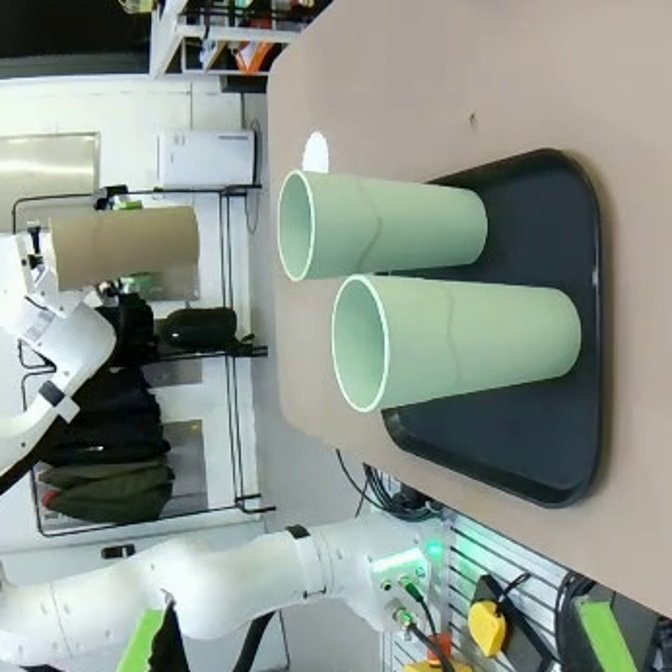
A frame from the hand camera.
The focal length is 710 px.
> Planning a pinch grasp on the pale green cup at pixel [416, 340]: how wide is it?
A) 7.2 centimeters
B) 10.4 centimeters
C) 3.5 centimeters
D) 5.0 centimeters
A
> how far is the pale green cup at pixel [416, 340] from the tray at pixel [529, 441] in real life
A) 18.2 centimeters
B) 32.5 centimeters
A
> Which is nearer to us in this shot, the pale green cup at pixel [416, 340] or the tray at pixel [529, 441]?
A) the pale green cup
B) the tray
A
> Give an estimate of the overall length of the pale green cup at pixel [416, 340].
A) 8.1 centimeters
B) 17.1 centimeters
B
